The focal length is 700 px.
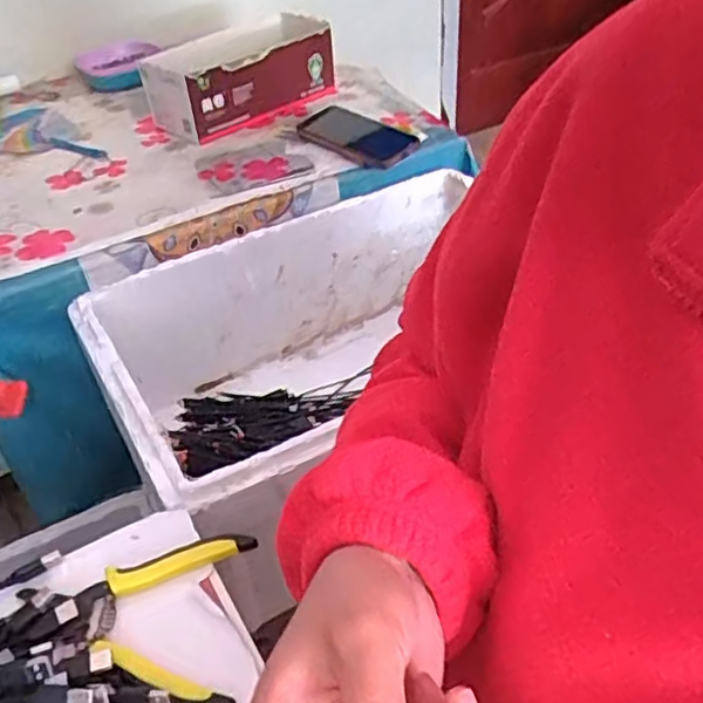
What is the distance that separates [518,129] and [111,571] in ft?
1.254

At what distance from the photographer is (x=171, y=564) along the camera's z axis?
1.571 ft

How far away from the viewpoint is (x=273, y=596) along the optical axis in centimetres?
70.1

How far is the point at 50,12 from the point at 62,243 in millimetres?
461

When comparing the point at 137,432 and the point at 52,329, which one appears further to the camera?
the point at 52,329

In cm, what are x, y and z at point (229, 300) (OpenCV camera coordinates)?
(-14.7, -6.1, 84.3)

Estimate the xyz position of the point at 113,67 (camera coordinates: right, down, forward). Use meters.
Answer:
(-0.405, -0.483, 1.191)

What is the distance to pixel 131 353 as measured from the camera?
805 mm

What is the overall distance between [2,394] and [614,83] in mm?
442

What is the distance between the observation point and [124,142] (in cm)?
99.1

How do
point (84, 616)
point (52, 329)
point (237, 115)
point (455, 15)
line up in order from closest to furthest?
point (84, 616) < point (52, 329) < point (237, 115) < point (455, 15)

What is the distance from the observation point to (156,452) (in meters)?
0.592

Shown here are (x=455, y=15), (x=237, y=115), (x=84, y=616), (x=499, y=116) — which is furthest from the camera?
(x=499, y=116)

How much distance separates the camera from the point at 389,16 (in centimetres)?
164.5

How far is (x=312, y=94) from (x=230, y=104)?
15.0 cm

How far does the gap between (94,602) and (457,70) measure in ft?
5.388

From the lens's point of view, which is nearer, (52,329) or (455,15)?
(52,329)

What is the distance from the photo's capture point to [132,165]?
924 mm

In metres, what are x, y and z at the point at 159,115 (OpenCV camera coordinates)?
(-0.263, -0.324, 0.962)

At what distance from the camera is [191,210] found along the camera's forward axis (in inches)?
32.42

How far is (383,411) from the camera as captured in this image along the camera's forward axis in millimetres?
380

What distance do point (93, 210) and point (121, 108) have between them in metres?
0.306

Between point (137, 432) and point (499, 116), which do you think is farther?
point (499, 116)
